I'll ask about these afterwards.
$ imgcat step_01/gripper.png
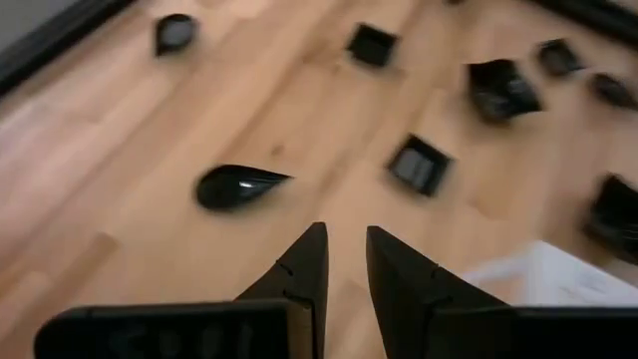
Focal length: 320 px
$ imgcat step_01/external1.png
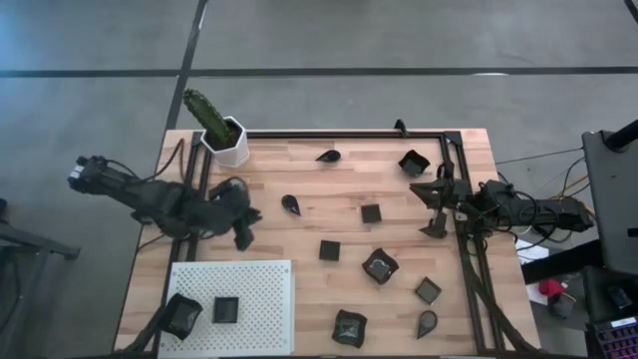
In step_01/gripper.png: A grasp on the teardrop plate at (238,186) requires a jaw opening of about 0.041 meters.
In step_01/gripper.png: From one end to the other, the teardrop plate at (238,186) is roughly 0.076 meters.
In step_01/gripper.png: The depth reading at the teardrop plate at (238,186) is 0.316 meters.
